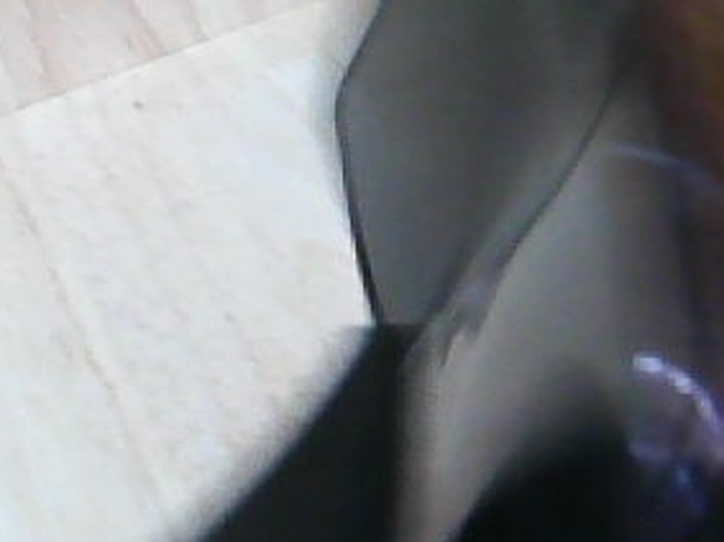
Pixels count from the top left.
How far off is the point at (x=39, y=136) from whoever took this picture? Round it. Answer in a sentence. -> Along the camera's viewing axis, the point at (x=39, y=136) is 29 cm out.
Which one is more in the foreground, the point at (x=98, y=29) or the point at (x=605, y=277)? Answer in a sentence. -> Weighing the point at (x=98, y=29) against the point at (x=605, y=277) for camera distance, the nearer is the point at (x=605, y=277).
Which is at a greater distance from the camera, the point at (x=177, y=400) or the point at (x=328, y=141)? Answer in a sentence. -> Depth comparison of the point at (x=177, y=400) and the point at (x=328, y=141): the farther is the point at (x=328, y=141).
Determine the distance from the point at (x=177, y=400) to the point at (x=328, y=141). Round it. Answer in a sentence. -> Measured point to point, the point at (x=177, y=400) and the point at (x=328, y=141) are 7 cm apart.
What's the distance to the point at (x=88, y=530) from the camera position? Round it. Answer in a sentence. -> The depth of the point at (x=88, y=530) is 20 cm.
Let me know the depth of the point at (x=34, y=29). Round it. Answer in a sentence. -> Along the camera's viewing axis, the point at (x=34, y=29) is 28 cm out.
